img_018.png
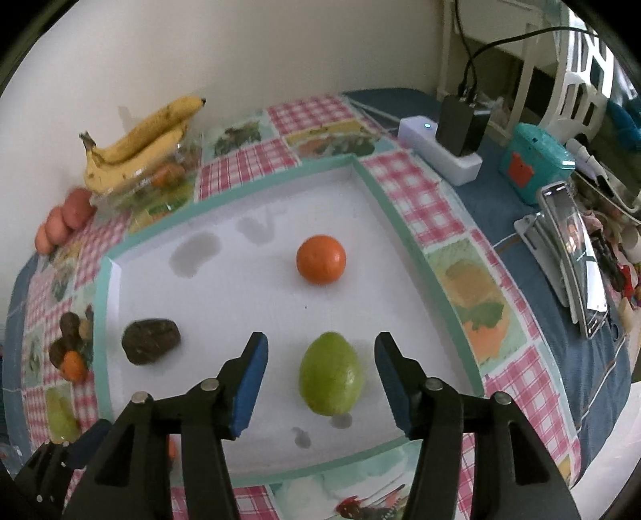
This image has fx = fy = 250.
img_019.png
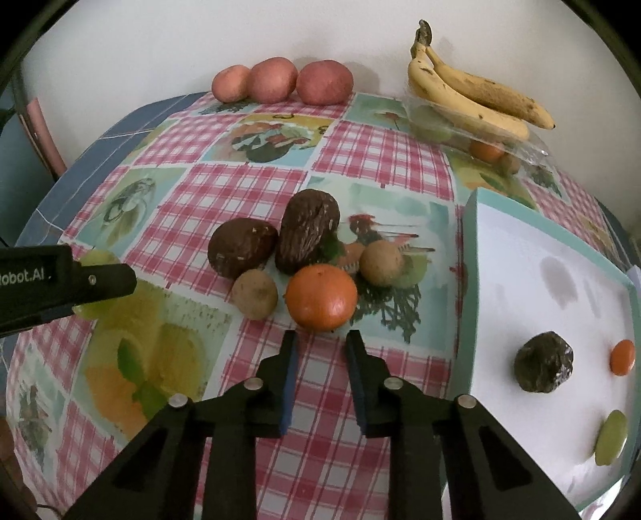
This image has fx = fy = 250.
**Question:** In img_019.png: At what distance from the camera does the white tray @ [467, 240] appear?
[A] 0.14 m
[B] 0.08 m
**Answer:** A

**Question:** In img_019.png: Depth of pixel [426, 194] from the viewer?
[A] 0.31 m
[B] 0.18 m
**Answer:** B

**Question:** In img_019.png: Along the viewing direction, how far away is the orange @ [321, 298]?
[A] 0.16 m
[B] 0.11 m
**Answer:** B

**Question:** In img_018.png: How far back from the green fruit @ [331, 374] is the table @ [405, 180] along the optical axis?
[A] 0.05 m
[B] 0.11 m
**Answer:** B

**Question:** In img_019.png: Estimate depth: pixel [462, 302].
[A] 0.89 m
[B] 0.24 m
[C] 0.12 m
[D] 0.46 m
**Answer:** C

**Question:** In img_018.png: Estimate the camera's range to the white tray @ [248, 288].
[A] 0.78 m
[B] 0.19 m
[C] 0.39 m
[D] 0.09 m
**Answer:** B

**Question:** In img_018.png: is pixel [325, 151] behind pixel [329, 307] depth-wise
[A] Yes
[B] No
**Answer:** A

